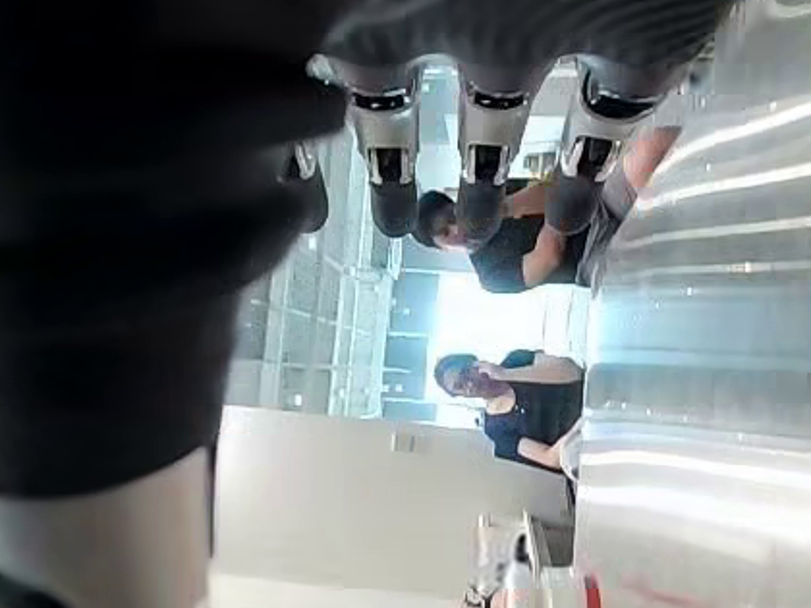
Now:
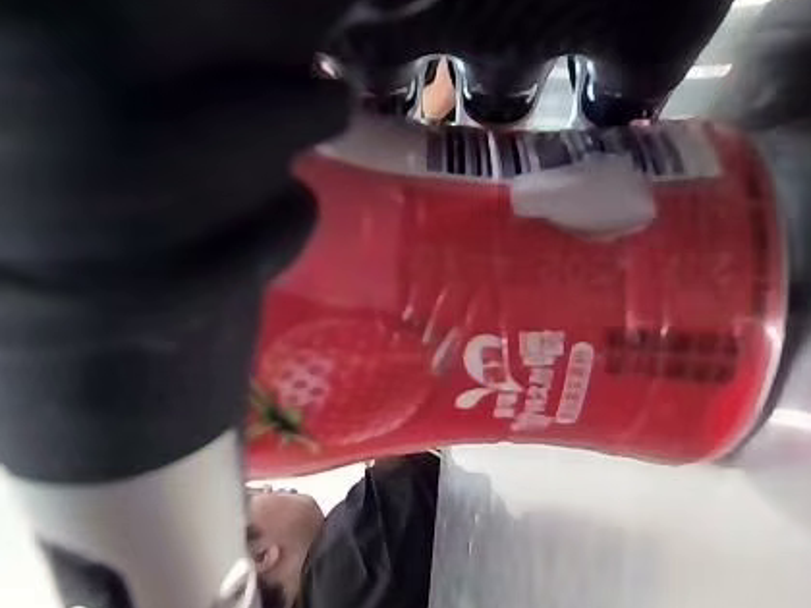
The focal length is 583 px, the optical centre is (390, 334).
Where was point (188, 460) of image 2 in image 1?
on the gripper
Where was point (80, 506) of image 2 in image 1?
on the gripper
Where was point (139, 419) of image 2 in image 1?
on the gripper
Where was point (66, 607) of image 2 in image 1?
on the gripper
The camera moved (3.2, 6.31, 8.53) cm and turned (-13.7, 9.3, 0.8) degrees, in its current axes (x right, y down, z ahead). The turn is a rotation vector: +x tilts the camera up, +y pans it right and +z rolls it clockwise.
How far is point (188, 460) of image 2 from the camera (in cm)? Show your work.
Match in image 1: it moves with the camera, so can't triangulate
Depth by eye ≈ 7.3 cm
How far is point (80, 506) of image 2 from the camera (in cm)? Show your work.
Match in image 1: it moves with the camera, so can't triangulate
Depth by eye ≈ 7.2 cm
